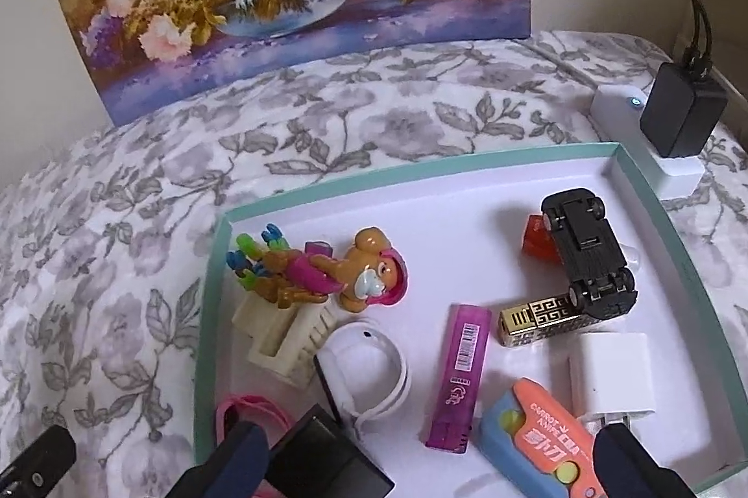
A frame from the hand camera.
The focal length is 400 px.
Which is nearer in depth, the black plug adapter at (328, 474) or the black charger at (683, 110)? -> Looks like the black plug adapter.
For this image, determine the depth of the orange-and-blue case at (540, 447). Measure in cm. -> About 17 cm from the camera.
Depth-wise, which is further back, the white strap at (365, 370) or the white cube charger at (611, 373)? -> The white strap is the more distant one.
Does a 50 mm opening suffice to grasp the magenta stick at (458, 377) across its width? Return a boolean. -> true
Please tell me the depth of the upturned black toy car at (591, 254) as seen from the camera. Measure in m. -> I'd say 0.19 m.
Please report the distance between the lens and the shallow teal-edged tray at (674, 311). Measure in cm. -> I'd estimate 22 cm.
